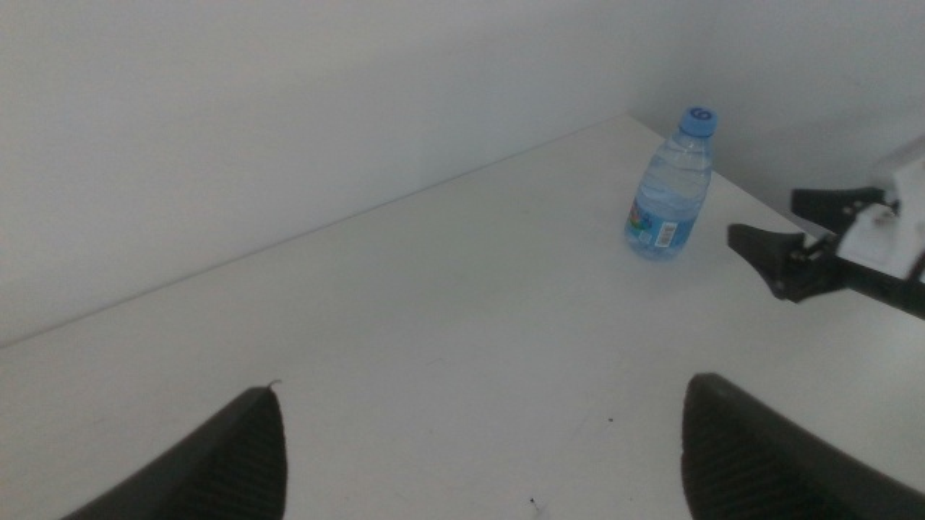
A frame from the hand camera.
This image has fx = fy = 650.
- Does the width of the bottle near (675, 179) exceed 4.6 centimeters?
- Yes.
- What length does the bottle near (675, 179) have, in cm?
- Estimated 16.2 centimeters.
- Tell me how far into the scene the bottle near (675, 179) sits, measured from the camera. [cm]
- That's 62.4 centimeters.
